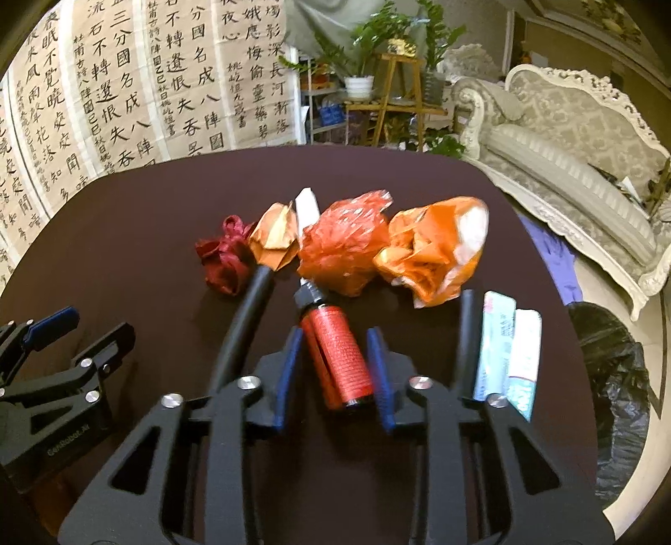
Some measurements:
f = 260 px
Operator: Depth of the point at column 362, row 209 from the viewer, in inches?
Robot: Depth: 5.8 inches.
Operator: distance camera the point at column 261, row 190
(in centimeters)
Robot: 24.4 centimeters.
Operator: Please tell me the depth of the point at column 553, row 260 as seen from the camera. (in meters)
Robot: Roughly 1.003 meters from the viewpoint.
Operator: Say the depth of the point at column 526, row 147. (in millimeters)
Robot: Somewhere near 1012 millimeters.
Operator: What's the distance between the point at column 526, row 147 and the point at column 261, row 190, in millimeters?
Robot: roughly 1485 millimeters
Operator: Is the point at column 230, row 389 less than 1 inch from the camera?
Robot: No.
